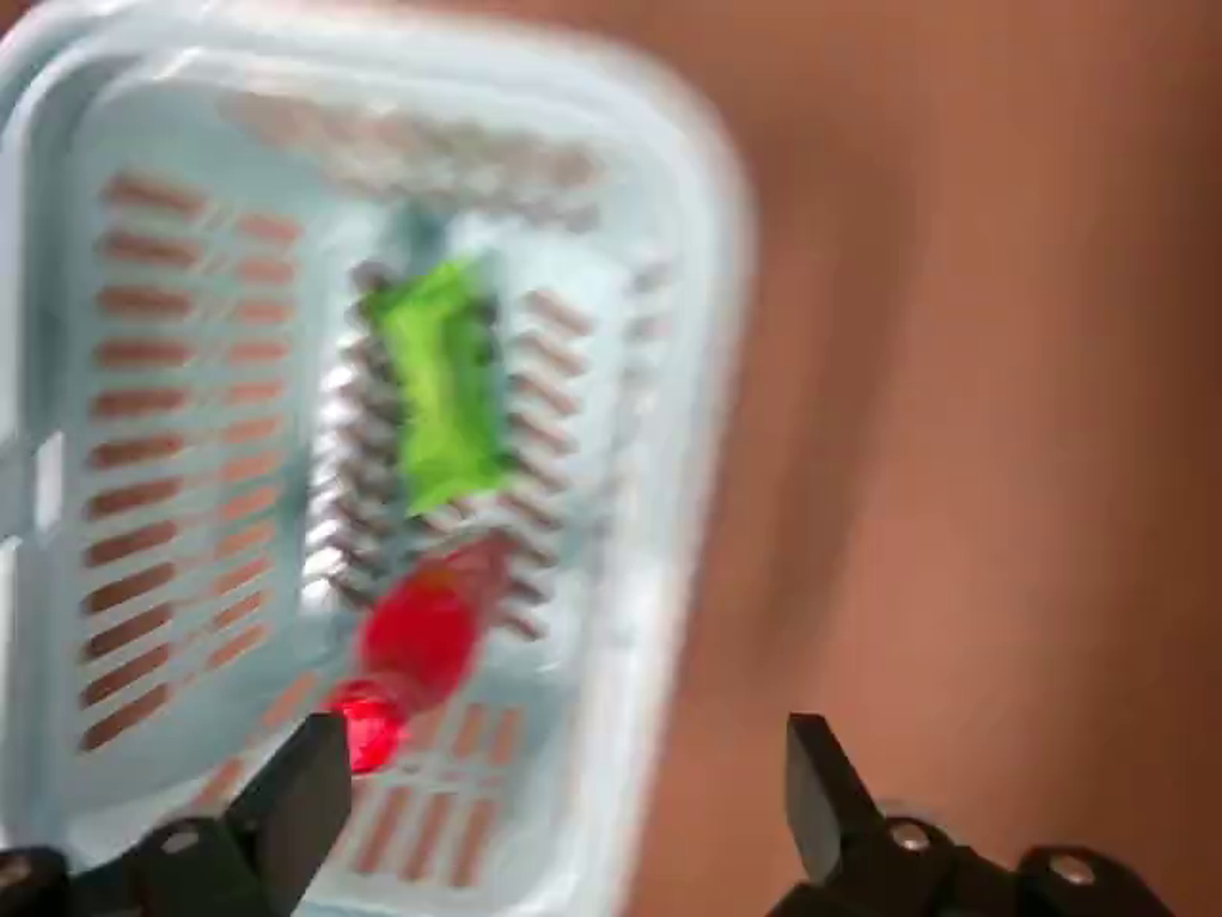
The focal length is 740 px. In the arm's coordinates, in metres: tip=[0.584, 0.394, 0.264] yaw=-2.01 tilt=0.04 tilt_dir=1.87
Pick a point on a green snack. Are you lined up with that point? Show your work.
Green snack: pixel (426, 319)
Spot straight below the gripper: (614, 493)
Gap right in the picture ≈ -0.089 m
Gap up in the picture ≈ 0.094 m
Picture right, in the arm's axes = (cos(yaw), sin(yaw)) = (cos(-2.01), sin(-2.01)) = (-0.425, -0.905)
Picture up, in the arm's axes = (-sin(yaw), cos(yaw)) = (0.905, -0.425)
Move = gap right · picture right + gap up · picture up = -0.089 · (-0.425, -0.905) + 0.094 · (0.905, -0.425) = (0.123, 0.041) m
Target = tip + move = (0.584, 0.394) + (0.123, 0.041) = (0.707, 0.435) m
Length of the move = √(0.123² + 0.041²) = 0.130 m
Lined up (within 0.02 m)? 0.130 ≥ 0.02, so no
